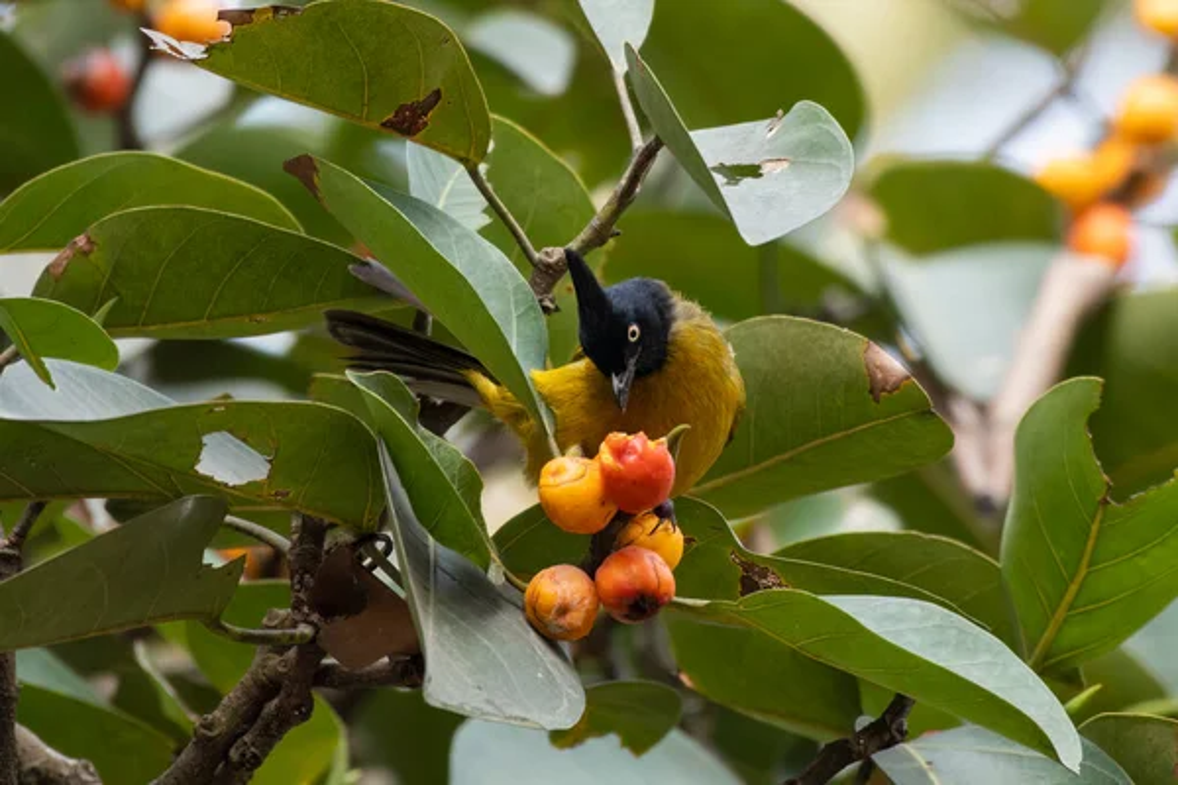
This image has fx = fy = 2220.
Query: What's the z-distance of the cluster of berries near (615, 515) from the camera? No need to be exact.
Result: 61 centimeters
Query: i need the depth for the surface at (187, 432)
No need to be exact.
Result: 57 centimeters
Query: Depth of the surface at (161, 277) from the viewer? No need to be exact.
Result: 66 centimeters
Query: What's the depth to the surface at (597, 495)? No need to be exact.
Result: 60 centimeters
Query: I'm checking: the surface at (273, 244) further than 34 centimeters from the camera?
Result: yes
Query: Find the real distance, not the image one, between the cluster of berries near (615, 515) and the surface at (273, 244). No need to be exact.
Result: 13 centimeters
